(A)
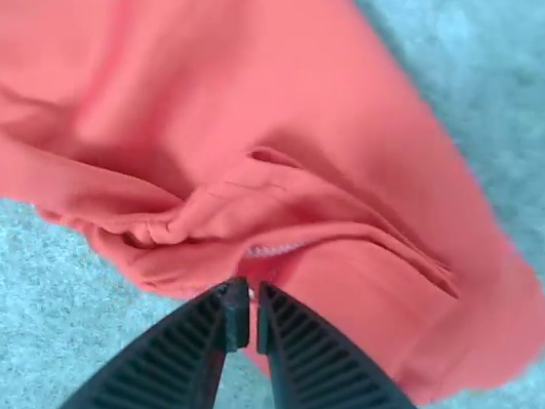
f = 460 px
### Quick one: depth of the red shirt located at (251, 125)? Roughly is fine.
18 centimeters

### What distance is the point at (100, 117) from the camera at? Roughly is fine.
18 centimeters

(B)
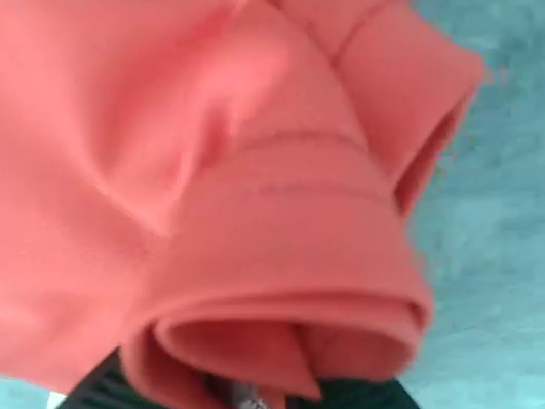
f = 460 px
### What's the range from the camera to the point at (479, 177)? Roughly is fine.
13 centimeters

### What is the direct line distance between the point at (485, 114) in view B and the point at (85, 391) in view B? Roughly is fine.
11 centimeters

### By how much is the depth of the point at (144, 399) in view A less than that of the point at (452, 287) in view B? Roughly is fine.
7 centimeters

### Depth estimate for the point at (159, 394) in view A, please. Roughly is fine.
9 centimeters

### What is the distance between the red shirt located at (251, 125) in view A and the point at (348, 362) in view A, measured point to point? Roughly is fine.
11 centimeters

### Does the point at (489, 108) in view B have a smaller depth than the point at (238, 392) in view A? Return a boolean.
True

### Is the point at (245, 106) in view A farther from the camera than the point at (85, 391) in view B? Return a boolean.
True

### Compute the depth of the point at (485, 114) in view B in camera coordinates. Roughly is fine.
12 centimeters

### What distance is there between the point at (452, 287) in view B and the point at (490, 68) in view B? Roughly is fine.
7 centimeters

